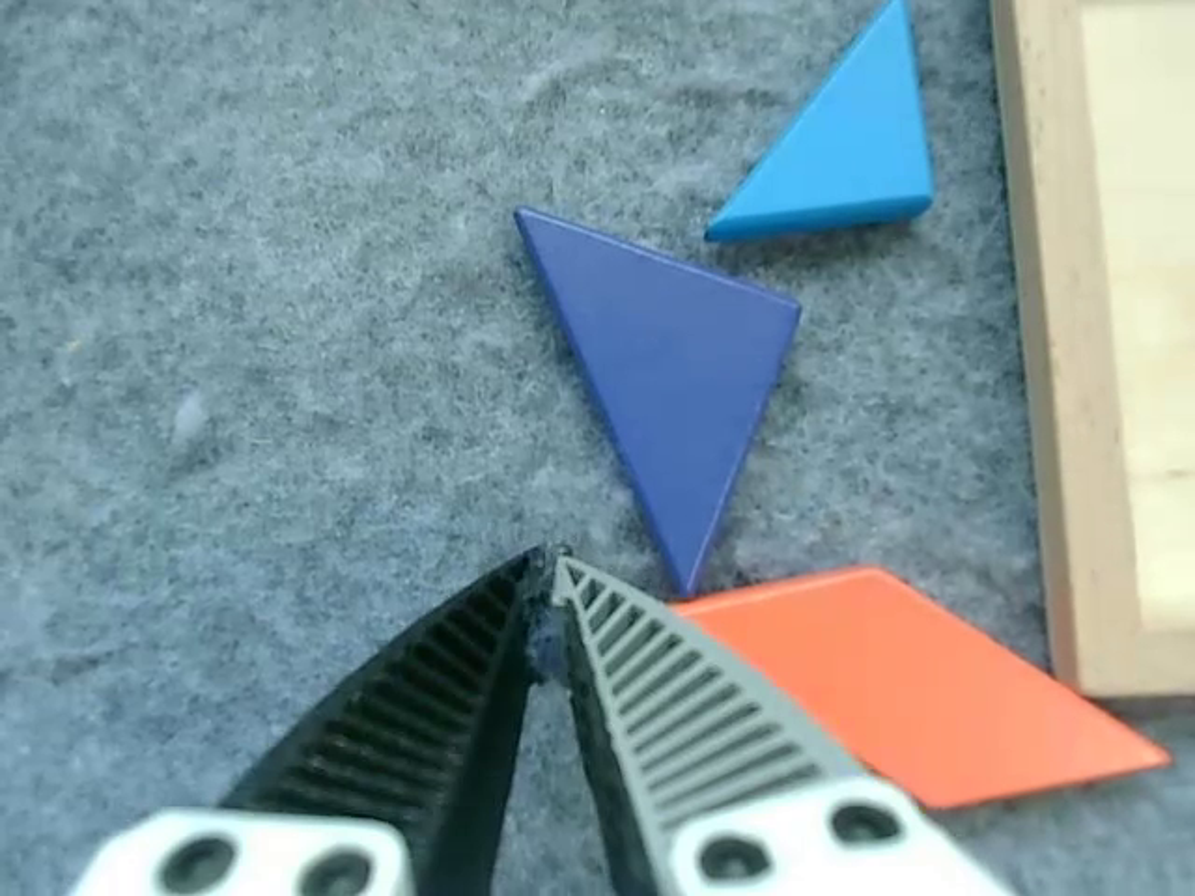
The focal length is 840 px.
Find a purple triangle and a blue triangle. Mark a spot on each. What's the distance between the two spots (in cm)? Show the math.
Purple triangle: at (663, 364), depth ≈ 12.6 cm
Blue triangle: at (841, 152), depth ≈ 12.7 cm
Offset in the image plane ≈ 4.2 cm
Depth offset = 12.7 - 12.6 = 0.1 cm
Straight-line distance = √(offset in the image plane² + depth offset²) = √(4.2² + 0.1²) = 4.2 cm
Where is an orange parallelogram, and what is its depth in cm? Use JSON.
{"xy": [915, 682], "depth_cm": 11.9}
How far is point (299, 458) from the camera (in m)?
0.140
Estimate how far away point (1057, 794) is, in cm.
12.7
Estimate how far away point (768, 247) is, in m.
0.136
